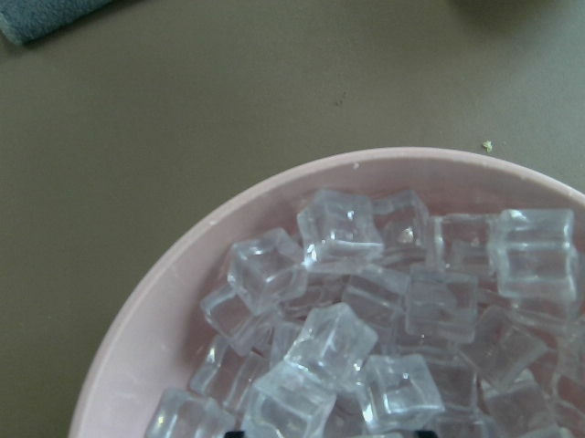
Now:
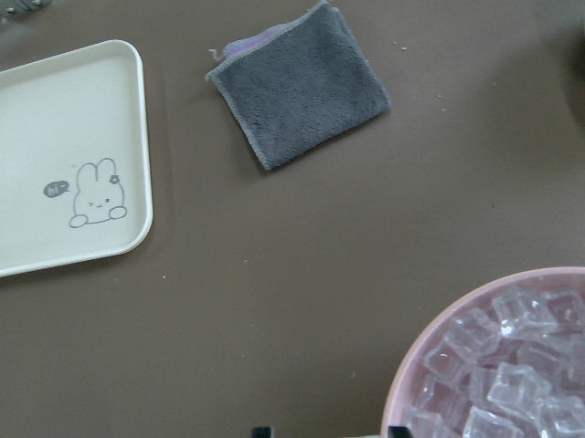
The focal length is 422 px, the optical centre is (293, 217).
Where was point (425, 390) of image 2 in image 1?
[211, 358]
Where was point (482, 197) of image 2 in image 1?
[322, 92]
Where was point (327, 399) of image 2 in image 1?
hidden
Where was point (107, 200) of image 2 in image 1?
out of view
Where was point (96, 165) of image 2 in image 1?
out of view
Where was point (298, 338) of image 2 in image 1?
[55, 294]
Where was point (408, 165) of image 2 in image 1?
[226, 46]
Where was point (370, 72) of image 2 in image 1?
out of view
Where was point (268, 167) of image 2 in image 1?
[15, 39]
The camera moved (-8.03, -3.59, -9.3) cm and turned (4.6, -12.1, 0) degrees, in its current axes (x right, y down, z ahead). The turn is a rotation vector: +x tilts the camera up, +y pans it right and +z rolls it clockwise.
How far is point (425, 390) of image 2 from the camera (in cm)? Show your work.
Same point in image 1: (211, 358)
Lens distortion: small
With the camera's turn undone = (211, 358) rotated by (-4.6, 12.1, 0) degrees = (300, 394)
Parallax in x = 300 - 425 = -125 px
Pixels from centre = 300 - 293 = 7 px
Depth = (focal length * move right - pixels from centre * move ahead) / parallax = (422 * (-8.03) - 7 * (-9.3)) / (-125) = (-3388.66 - (-65.1)) / (-125) = -3323.56 / (-125) = 26.6 cm
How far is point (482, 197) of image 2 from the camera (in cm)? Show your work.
Same point in image 1: (322, 92)
Lens distortion: small
With the camera's turn undone = (322, 92) rotated by (-4.6, 12.1, 0) degrees = (413, 124)
Parallax in y = 124 - 197 = -73 px
Pixels from centre = 124 - 217 = -93 px
Depth = (focal length * move down - pixels from centre * move ahead) / parallax = (422 * (-3.59) - (-93) * (-9.3)) / (-73) = (-1514.98 - 864.9) / (-73) = -2379.88 / (-73) = 32.6 cm
